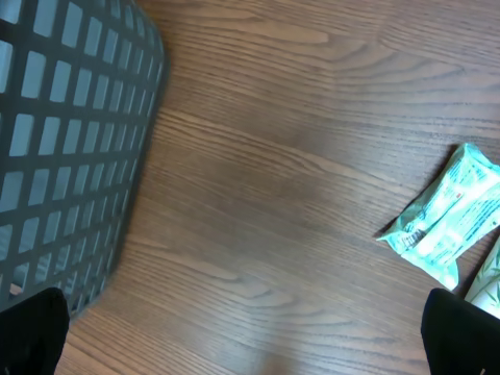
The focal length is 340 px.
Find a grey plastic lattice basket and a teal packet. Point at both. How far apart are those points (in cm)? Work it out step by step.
Grey plastic lattice basket: pixel (48, 67), depth ≈ 20.0 cm
Teal packet: pixel (474, 196), depth ≈ 30.5 cm
Offset in the image plane ≈ 33.7 cm
Depth offset = 30.5 - 20.0 = 10.5 cm
Total distance = sqrt(offset in the image plane^2 + depth offset^2) = sqrt(33.7^2 + 10.5^2) = 35.3 cm
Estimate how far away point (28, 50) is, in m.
0.18
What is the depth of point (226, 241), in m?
0.40
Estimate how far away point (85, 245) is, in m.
0.33
